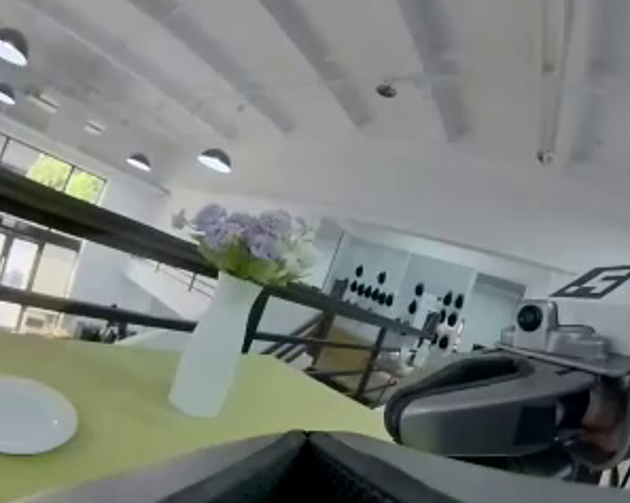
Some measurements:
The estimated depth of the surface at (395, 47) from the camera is 3.09 metres.
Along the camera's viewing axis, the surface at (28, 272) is 4.34 metres out.
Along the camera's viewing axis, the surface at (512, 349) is 0.18 metres out.
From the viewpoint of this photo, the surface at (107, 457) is 0.27 metres away.
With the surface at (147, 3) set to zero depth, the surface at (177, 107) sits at 2.07 metres.
